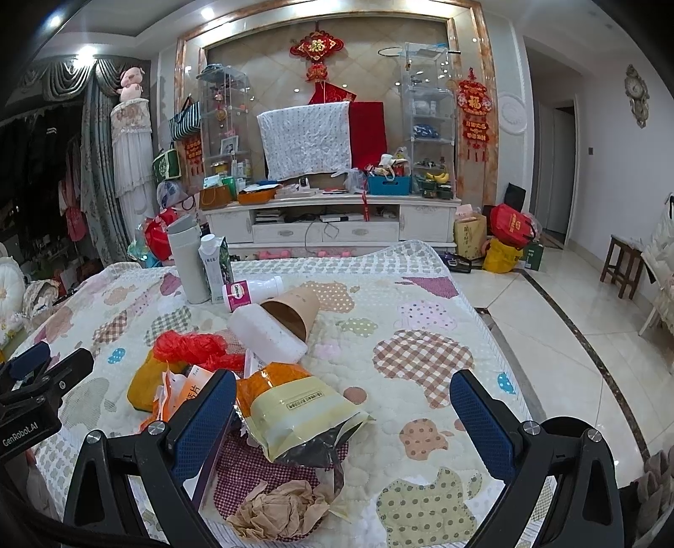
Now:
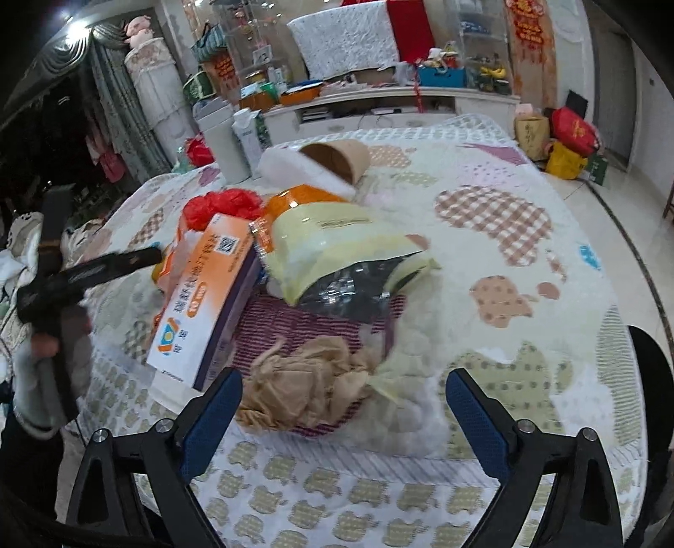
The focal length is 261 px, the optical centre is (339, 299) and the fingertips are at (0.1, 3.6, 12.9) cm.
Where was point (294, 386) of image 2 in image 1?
[278, 514]
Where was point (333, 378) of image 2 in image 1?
[303, 507]
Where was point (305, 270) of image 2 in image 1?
[279, 442]
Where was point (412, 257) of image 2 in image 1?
[354, 417]
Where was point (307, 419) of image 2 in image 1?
[287, 532]
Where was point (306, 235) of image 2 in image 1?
[280, 415]
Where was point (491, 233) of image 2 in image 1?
[419, 380]
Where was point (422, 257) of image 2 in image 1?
[362, 415]
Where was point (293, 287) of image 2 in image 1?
[270, 452]
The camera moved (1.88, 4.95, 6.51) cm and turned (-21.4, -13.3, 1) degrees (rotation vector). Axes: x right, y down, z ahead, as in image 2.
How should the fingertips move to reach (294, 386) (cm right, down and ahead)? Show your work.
Same point in image 1: (278, 514)
Lens distortion: too large to triangulate
Depth by eye: about 12.2 cm
Right of the camera: about -2.2 cm
Down from the camera: about 4.3 cm
Offset = (right, down, depth) - fingertips = (-2.2, 4.3, 12.2) - (0.1, 3.6, 12.9) = (-2.3, 0.7, -0.7) cm
Between the fingers? maybe
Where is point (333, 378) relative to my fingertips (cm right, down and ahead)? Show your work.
Same point in image 1: (303, 507)
Lens distortion: too large to triangulate
Depth by eye: about 13.0 cm
Right of the camera: about -0.3 cm
Down from the camera: about 4.1 cm
Offset = (right, down, depth) - fingertips = (-0.3, 4.1, 13.0) - (0.1, 3.6, 12.9) = (-0.4, 0.5, 0.1) cm
Between the fingers? yes
